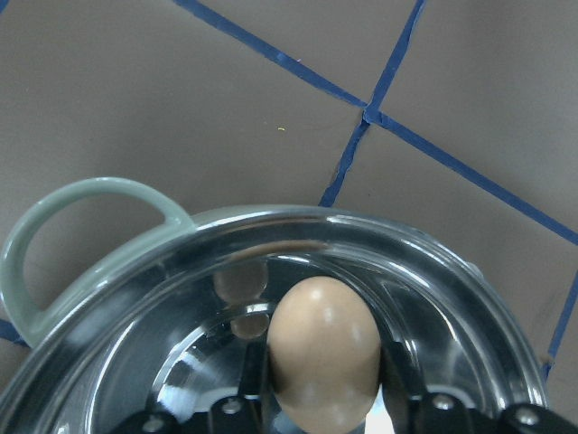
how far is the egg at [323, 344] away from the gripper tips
0.9 cm
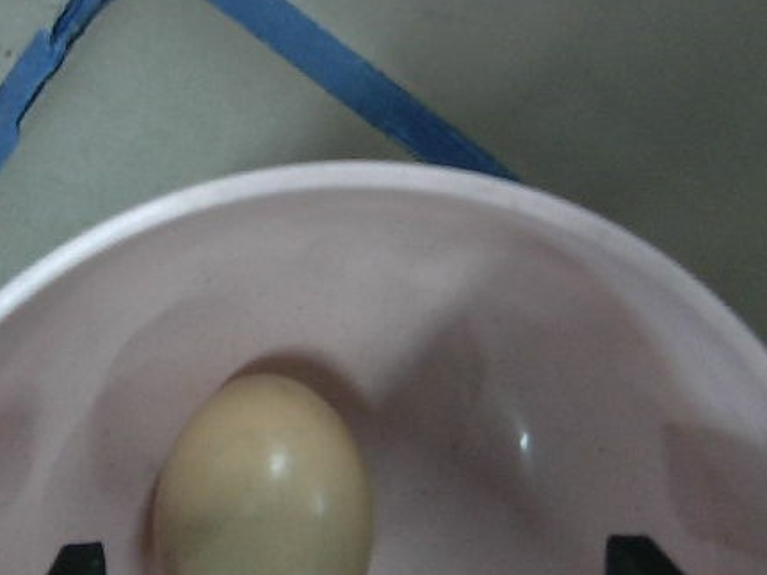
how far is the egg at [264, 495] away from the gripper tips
2.4 cm
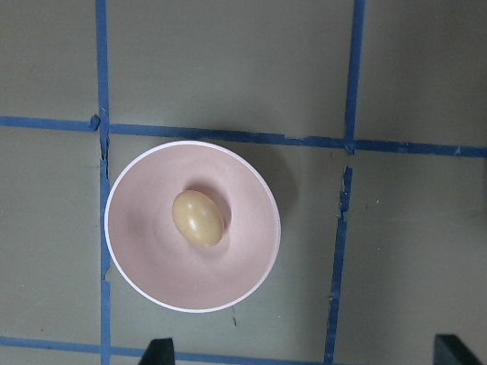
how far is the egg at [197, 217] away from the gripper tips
23.9 cm
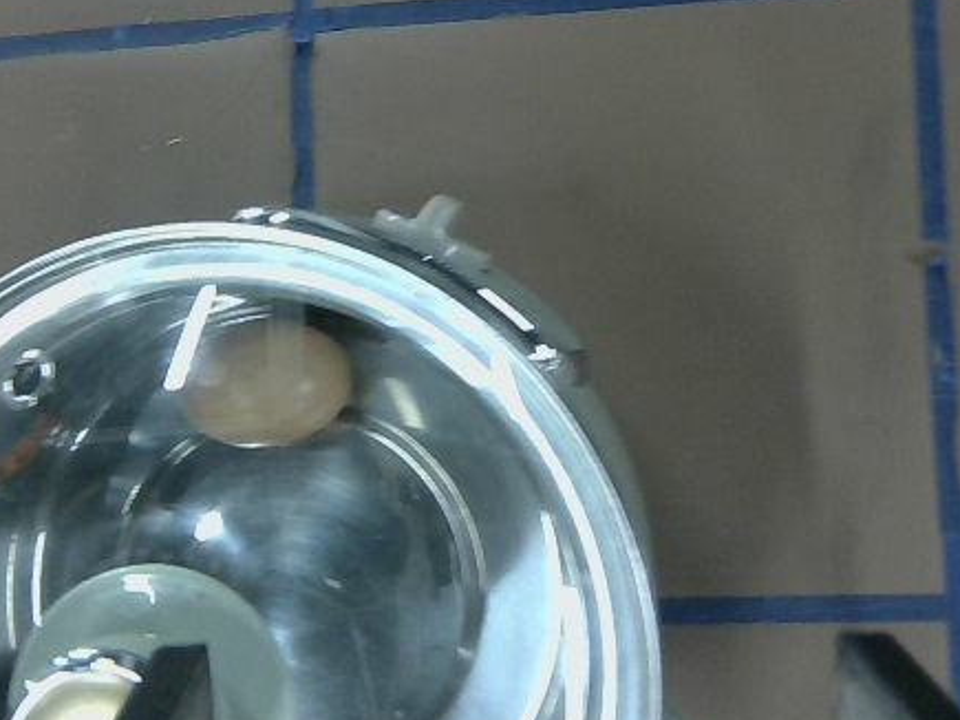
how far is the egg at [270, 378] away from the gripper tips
19.6 cm
